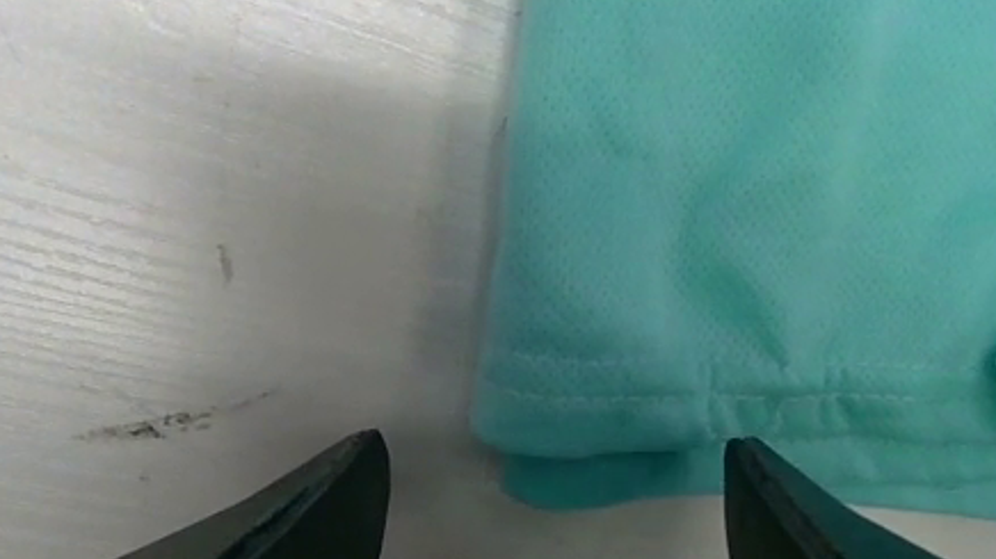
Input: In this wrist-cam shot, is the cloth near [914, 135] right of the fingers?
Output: Yep.
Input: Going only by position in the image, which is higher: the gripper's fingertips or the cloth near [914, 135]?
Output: The cloth near [914, 135].
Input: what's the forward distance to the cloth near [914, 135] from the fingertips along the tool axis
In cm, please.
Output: 5 centimetres.
